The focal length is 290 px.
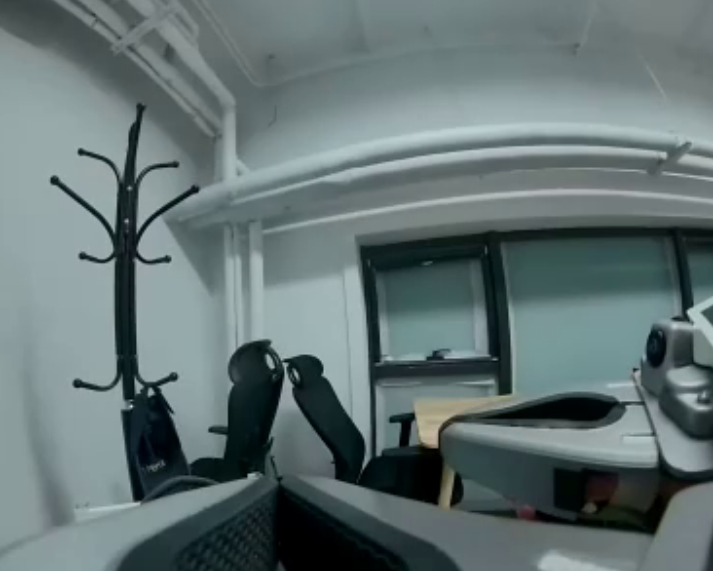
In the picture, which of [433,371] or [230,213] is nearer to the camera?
[230,213]

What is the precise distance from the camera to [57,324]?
2.759 feet

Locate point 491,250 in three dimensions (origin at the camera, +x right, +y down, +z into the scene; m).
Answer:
(0.987, -0.267, 2.185)

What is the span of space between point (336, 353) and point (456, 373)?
0.89 meters

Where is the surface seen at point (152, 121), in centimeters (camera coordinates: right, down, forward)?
(-132.1, -121.9, 164.2)

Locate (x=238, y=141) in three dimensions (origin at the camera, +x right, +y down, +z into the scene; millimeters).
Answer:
(-856, -1162, 2107)

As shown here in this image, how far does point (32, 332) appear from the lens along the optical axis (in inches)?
28.12

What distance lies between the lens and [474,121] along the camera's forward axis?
1.94 m

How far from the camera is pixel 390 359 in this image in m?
2.17

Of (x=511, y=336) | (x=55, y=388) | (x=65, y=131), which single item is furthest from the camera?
(x=511, y=336)

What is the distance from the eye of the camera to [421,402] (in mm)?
1653

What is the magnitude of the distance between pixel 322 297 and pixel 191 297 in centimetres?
94.2

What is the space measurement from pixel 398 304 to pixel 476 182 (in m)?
1.02

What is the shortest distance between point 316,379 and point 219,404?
104.7cm

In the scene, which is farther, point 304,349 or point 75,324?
point 304,349

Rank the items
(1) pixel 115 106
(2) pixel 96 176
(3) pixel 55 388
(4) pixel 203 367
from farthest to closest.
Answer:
(4) pixel 203 367
(1) pixel 115 106
(2) pixel 96 176
(3) pixel 55 388

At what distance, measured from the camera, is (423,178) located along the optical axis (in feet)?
5.73

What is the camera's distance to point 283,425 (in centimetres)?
190.0

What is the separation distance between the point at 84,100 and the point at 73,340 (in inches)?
52.28

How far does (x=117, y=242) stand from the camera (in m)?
0.58

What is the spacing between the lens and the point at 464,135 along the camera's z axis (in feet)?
4.79

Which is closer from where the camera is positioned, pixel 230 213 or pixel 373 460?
pixel 373 460

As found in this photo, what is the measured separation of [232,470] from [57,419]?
827 millimetres
